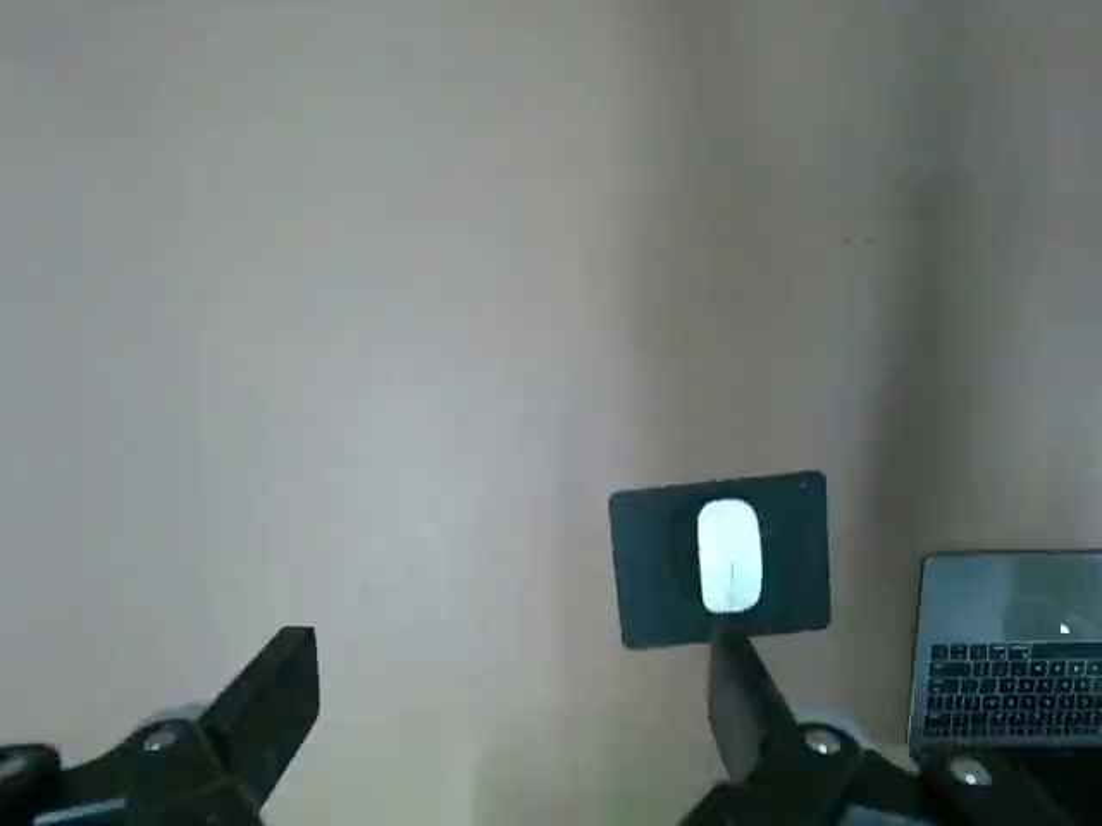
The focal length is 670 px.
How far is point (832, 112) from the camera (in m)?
0.579
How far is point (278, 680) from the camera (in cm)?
12.0
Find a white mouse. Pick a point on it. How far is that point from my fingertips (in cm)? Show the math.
Where the fingertips would meet: pixel (518, 639), depth ≈ 15.6 cm
White mouse: pixel (729, 553), depth ≈ 62.3 cm
Ahead = object depth − fingertip depth = 62.3 − 15.6 = 46.7 cm
Right of the fingertips ≈ 17.2 cm
Down from the fingertips ≈ 7.1 cm
Total distance = √(ahead² + right² + down²) = √(46.7² + 17.2² + 7.1²) = 50.3 cm
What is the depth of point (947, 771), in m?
0.089
